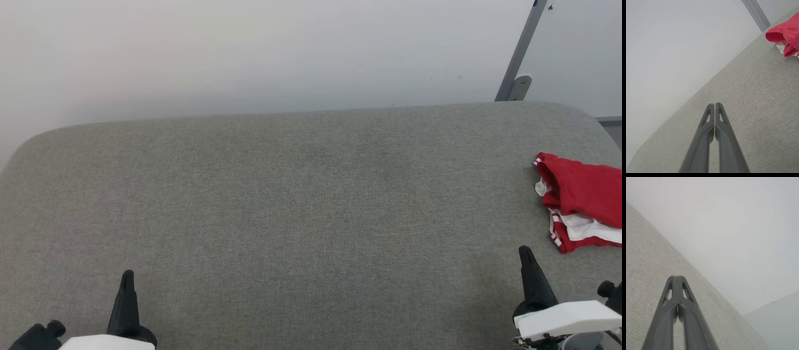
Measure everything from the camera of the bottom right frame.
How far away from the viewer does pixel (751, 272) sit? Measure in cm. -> 75.2 centimetres.
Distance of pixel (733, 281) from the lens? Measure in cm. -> 77.4 centimetres.
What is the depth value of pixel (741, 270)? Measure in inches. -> 29.1 inches.
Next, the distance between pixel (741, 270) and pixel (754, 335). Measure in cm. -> 27.9 centimetres.
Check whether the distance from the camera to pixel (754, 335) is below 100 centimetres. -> Yes.
